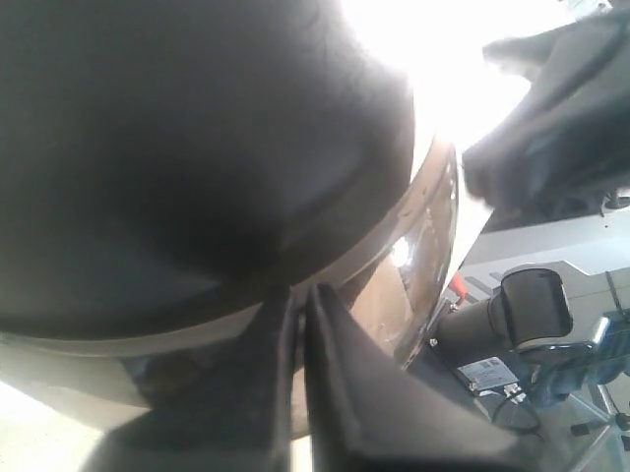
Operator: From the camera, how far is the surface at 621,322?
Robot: approx. 51 centimeters
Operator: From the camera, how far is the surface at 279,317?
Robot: approx. 10 centimeters
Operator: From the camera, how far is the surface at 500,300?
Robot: approx. 59 centimeters
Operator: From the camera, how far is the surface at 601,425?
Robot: approx. 224 centimeters
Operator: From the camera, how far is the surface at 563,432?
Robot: approx. 210 centimeters
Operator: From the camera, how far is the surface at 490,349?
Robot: approx. 58 centimeters
